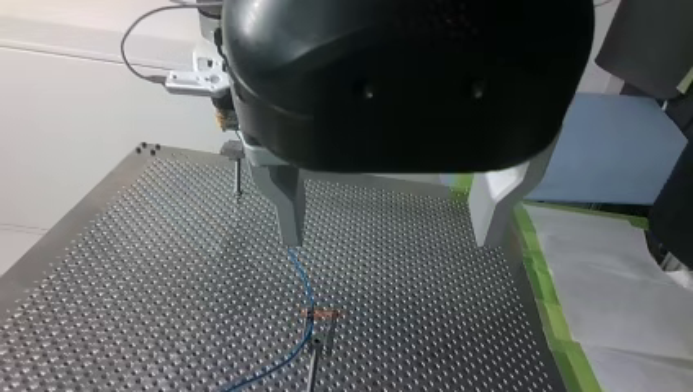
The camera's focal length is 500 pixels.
Which one is closer up, the thin post at x=314, y=363 or the clip at x=321, y=314?
The thin post.
Which of these two is further from the camera: pixel x=84, y=126, pixel x=141, y=351?
Pixel x=84, y=126.
Assess if pixel x=218, y=84 is at a larger distance from the camera than pixel x=602, y=57. (Y/N)
N.
